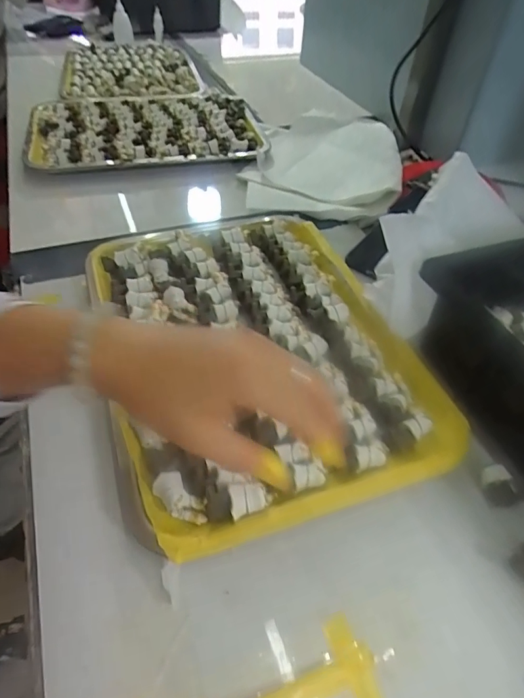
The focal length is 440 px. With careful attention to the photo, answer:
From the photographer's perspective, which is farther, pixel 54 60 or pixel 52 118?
pixel 54 60

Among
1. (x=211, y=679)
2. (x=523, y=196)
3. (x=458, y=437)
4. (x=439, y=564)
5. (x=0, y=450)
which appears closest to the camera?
(x=211, y=679)

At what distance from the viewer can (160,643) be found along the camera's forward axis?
0.259m

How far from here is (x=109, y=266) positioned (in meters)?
0.462

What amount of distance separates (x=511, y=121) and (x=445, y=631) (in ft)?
2.323

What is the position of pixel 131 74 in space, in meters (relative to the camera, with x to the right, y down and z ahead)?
(-0.243, -0.512, 0.828)

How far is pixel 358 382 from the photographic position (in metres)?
0.375

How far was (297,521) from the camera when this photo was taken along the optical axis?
294mm

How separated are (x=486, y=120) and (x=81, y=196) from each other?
1.981ft

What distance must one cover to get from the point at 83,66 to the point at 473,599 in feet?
3.683

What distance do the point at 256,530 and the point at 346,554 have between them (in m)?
0.061

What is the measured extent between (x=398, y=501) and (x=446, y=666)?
9.4 centimetres

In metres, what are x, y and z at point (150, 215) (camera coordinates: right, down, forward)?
(-0.170, -0.203, 0.673)

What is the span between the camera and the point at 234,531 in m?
0.284

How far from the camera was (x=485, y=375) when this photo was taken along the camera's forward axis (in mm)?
388

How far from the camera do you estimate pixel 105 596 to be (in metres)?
0.275

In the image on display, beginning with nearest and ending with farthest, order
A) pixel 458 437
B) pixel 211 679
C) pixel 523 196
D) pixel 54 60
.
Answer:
1. pixel 211 679
2. pixel 458 437
3. pixel 523 196
4. pixel 54 60

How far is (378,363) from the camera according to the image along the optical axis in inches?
15.20

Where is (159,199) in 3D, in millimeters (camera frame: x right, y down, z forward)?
(-151, -219, 651)

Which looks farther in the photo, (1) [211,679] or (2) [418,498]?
(2) [418,498]

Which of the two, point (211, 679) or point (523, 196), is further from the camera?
point (523, 196)

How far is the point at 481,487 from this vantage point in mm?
321

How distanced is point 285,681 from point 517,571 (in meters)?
0.163
